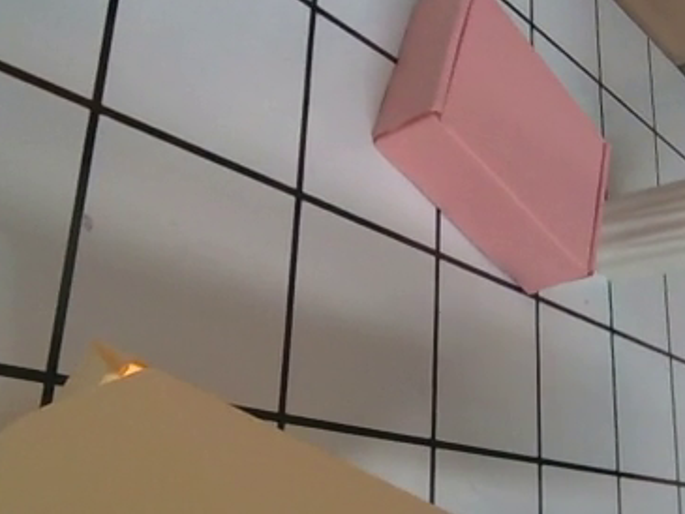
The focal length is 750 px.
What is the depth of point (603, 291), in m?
0.528
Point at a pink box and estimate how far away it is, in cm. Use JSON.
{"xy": [477, 122], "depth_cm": 37.0}
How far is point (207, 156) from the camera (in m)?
0.302
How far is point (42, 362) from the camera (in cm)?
24.2
